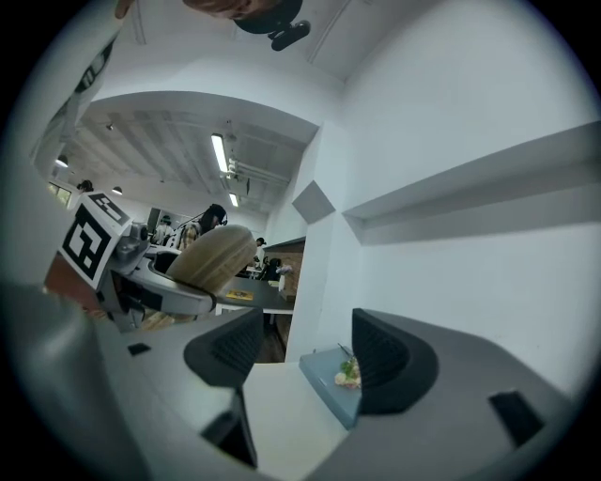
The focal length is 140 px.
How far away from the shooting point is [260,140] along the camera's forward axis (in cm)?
209.6

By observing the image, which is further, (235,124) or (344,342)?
(235,124)

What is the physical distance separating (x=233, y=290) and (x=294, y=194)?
1158 millimetres

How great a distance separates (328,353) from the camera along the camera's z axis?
1.655ft

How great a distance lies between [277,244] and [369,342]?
261.2 cm

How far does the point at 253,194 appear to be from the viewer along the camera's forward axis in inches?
166.32

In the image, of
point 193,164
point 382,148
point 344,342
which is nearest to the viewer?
point 382,148

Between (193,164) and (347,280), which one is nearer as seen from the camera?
(347,280)

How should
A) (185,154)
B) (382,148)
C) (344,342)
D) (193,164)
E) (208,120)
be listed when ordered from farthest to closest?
1. (193,164)
2. (185,154)
3. (208,120)
4. (344,342)
5. (382,148)

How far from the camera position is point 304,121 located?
0.832 meters

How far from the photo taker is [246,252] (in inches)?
6.57

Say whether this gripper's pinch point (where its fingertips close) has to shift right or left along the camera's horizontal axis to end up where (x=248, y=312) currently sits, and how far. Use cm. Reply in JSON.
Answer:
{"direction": "left", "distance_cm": 3.0}

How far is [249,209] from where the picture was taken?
516.8cm

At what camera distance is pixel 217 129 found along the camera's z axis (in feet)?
6.955

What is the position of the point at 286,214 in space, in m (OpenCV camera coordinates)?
(-0.302, -0.415, 2.346)

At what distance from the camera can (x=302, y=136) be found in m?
0.972

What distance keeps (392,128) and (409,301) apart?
28.14 inches

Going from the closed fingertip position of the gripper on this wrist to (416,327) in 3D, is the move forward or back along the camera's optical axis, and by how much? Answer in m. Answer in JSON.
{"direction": "back", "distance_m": 0.054}

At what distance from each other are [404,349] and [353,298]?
75.9 centimetres

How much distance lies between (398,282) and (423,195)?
0.350 meters

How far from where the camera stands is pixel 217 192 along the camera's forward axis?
193.35 inches

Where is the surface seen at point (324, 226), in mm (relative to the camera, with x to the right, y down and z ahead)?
(117, -73, 830)

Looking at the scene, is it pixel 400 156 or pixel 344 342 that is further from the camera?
pixel 344 342

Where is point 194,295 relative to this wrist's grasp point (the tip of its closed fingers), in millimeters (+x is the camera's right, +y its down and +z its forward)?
(-113, 8, 19)

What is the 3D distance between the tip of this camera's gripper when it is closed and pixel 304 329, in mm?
821

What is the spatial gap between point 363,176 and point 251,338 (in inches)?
28.21

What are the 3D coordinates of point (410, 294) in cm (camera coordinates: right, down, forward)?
(40.0, 20.9, 44.1)
